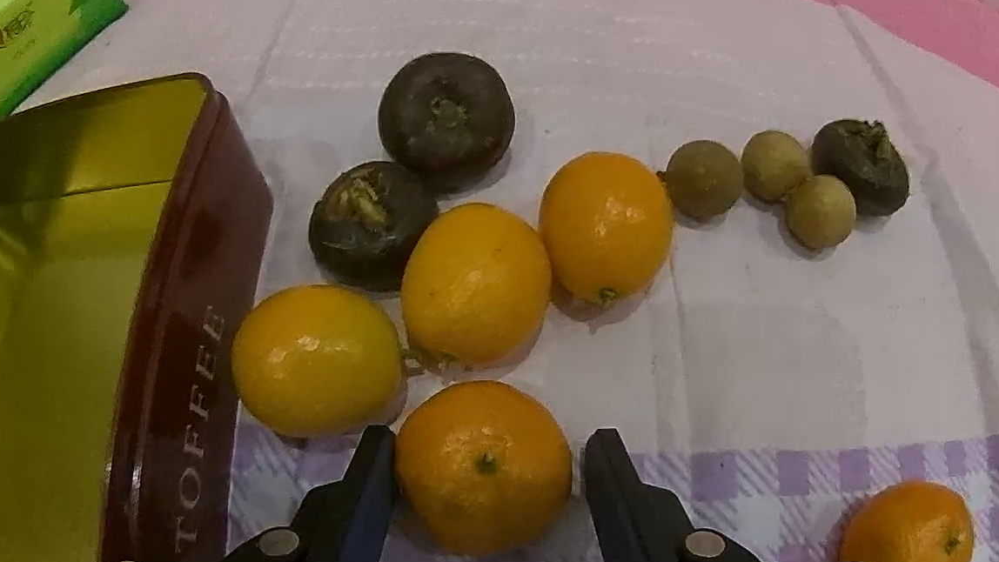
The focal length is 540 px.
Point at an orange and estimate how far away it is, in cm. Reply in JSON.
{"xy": [479, 451], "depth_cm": 9.5}
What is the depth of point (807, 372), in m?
0.131
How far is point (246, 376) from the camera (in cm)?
10.1
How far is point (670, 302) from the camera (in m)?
0.141
